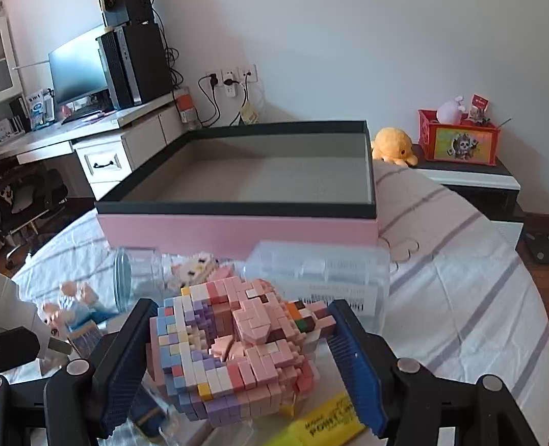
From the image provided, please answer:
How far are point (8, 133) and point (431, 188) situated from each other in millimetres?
2686

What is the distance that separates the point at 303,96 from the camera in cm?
134.7

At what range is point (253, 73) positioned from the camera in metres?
1.339

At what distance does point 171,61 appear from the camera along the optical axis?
138.1cm

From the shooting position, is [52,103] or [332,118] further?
[52,103]

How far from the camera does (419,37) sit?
1.065m

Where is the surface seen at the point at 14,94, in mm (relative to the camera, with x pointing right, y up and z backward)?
(-1947, 1014, -1633)

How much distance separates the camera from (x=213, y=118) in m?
1.489

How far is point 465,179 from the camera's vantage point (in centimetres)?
100.0

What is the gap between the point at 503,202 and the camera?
0.987 m

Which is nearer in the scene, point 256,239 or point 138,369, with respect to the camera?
point 138,369

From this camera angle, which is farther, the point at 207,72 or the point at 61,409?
the point at 207,72

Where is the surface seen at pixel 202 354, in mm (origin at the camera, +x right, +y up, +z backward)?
(-21, -40, -88)

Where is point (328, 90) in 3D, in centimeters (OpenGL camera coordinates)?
(25.1, 58.8, -130.5)

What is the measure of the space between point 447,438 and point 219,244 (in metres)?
0.236

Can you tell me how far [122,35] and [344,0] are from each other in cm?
93.7

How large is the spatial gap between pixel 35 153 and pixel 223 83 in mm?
1018

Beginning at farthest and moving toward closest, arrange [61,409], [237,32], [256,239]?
[237,32], [256,239], [61,409]

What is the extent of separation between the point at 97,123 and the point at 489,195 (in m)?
1.574

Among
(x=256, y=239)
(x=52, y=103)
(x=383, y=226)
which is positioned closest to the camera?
(x=256, y=239)

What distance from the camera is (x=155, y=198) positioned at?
1.308 ft

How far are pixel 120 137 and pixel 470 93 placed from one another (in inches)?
58.56

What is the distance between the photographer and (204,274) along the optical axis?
243mm
